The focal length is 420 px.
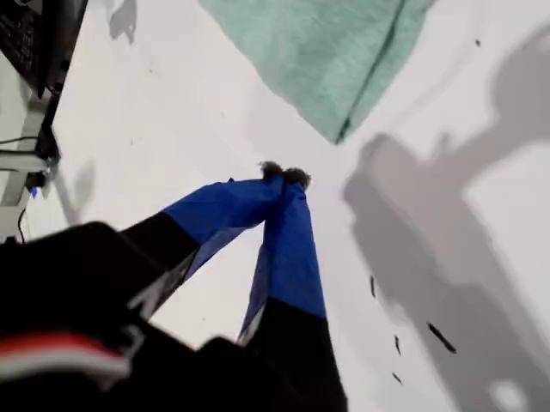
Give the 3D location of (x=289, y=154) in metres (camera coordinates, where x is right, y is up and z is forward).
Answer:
(0.011, 0.033, 0.267)

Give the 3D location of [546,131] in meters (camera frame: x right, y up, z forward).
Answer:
(0.111, 0.030, 0.172)

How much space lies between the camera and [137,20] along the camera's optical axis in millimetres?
398

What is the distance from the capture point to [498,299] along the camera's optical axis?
0.614ft

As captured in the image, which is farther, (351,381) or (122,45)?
(122,45)

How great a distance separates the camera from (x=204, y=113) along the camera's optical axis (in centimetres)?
32.8

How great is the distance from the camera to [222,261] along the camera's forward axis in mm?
323

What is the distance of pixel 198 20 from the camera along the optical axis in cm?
32.8

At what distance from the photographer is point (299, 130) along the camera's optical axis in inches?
10.25

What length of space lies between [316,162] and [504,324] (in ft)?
0.417

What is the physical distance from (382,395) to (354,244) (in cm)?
8.2

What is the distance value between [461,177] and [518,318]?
0.065m

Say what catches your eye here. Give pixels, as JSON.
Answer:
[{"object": "t-shirt", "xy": [344, 60]}]

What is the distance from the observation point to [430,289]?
0.683ft

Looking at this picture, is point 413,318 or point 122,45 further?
point 122,45

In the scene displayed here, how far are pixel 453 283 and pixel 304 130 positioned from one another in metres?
0.120

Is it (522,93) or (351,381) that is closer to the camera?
(522,93)

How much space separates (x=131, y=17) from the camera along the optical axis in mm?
407
